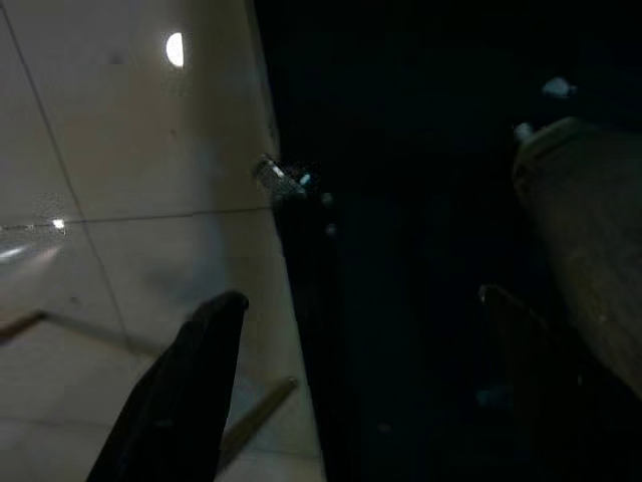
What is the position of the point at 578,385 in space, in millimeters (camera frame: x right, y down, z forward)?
(45, 26, 72)

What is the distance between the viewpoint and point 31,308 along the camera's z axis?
0.817 m

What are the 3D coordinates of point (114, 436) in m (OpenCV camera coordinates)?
(-0.035, 0.032, 0.067)

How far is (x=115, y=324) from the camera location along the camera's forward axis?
2.614ft

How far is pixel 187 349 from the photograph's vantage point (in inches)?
3.15

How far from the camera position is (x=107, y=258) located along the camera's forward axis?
76.5cm

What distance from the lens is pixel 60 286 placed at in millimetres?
794

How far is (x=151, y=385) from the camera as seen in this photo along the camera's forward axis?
7.6 centimetres

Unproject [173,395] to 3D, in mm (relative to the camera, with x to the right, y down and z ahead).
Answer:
(-26, 27, 71)

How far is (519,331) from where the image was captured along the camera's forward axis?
0.091 meters

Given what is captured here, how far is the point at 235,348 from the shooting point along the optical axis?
98 millimetres

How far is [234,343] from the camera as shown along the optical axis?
0.097 meters
